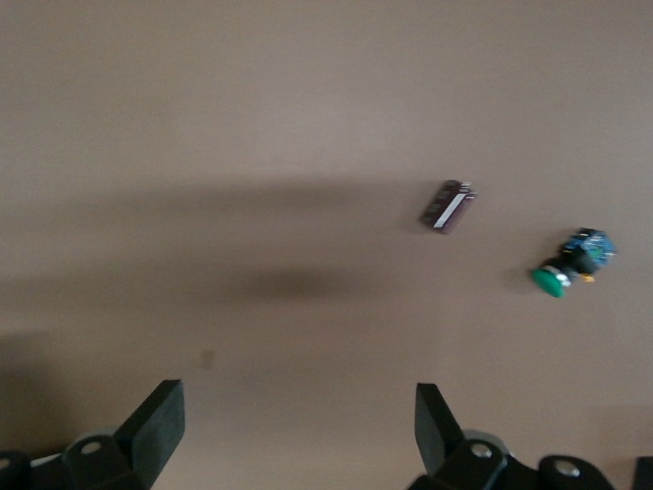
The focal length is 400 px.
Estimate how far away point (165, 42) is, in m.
0.373
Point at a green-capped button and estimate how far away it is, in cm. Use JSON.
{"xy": [571, 264], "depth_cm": 41.8}
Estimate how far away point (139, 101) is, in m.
0.384
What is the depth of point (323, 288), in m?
0.433
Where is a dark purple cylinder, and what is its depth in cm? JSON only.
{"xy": [446, 206], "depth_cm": 39.9}
